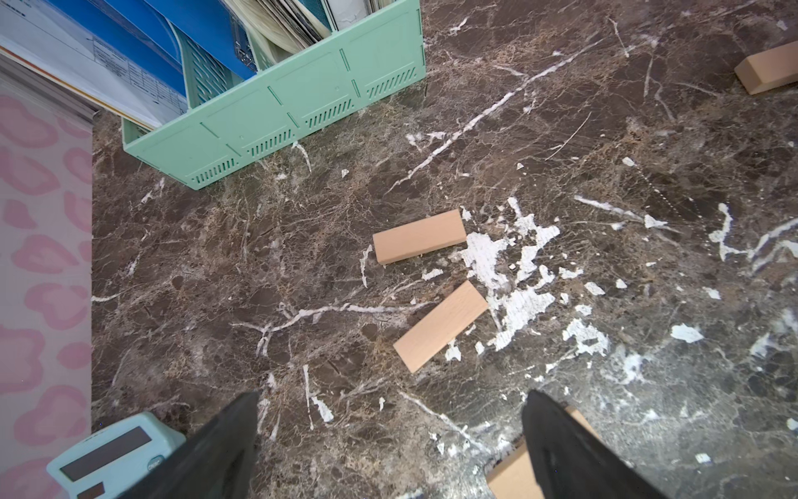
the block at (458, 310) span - 9 cm
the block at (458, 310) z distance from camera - 25 cm
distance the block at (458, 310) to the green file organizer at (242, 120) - 29 cm
